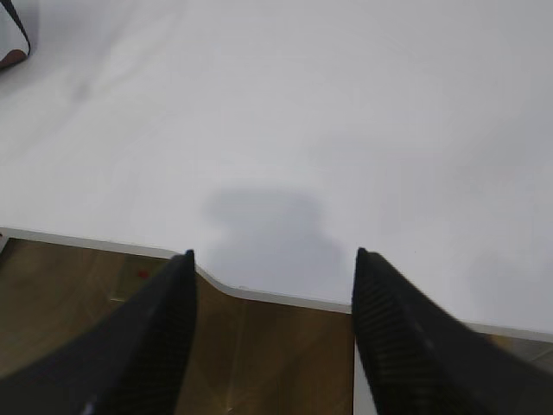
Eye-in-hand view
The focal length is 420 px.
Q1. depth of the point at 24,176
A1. That's 37.5 centimeters.

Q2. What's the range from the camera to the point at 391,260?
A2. About 35.8 centimeters.

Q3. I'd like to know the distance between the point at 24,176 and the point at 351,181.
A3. About 29.2 centimeters apart.

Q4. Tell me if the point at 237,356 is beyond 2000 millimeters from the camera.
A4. no

